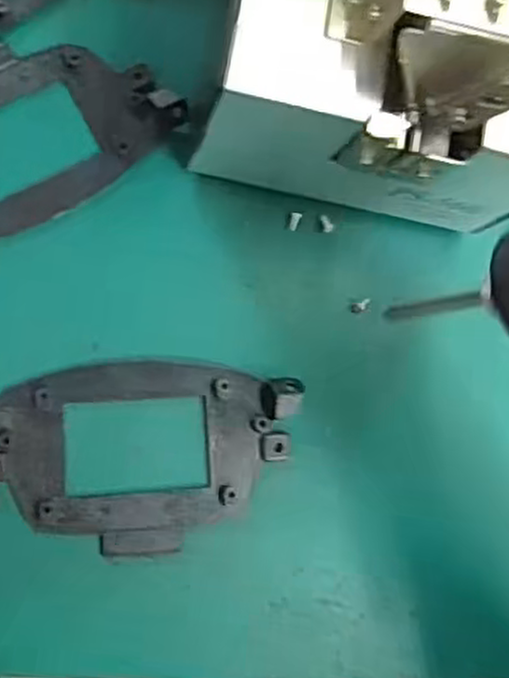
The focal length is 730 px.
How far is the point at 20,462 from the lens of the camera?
0.260 m

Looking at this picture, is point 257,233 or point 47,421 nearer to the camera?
point 47,421

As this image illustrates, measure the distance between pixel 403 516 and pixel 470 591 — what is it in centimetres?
3.8

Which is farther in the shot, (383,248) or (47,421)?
(383,248)

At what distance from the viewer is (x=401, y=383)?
0.303 m

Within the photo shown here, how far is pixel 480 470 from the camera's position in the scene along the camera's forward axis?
30.3 cm

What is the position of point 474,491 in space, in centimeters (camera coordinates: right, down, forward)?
(8.7, 6.1, 30.4)

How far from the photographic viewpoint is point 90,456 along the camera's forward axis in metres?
0.271

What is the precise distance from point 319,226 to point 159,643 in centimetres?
17.8

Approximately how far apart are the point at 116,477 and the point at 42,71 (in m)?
0.162

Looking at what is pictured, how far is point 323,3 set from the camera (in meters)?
0.222

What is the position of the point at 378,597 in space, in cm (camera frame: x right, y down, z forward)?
(4.8, 10.1, 29.7)

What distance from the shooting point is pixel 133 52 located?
0.288 m

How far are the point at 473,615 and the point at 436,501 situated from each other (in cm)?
4.6

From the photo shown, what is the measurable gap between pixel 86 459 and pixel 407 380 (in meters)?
0.132

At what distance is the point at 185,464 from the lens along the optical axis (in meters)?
0.279

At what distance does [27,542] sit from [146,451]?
63mm

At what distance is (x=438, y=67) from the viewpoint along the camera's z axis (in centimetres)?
21.8

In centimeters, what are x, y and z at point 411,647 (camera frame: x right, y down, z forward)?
(6.0, 11.9, 29.4)

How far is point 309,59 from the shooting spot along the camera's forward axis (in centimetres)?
22.0
